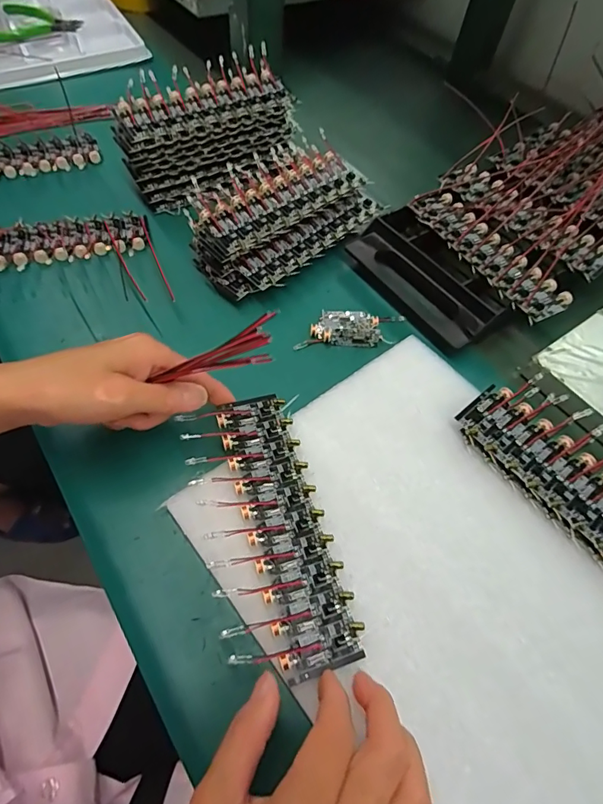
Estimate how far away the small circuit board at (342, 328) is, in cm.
34.9
